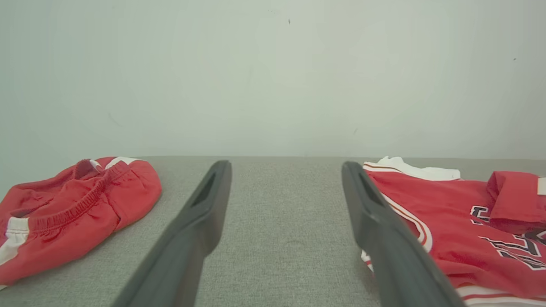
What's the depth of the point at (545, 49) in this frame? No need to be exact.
65 centimeters.
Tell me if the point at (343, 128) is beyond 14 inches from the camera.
Yes.
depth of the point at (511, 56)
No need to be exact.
66 centimeters.
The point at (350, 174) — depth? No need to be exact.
10 centimeters.
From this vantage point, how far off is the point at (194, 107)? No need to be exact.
65 centimeters.
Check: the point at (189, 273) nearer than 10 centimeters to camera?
Yes.
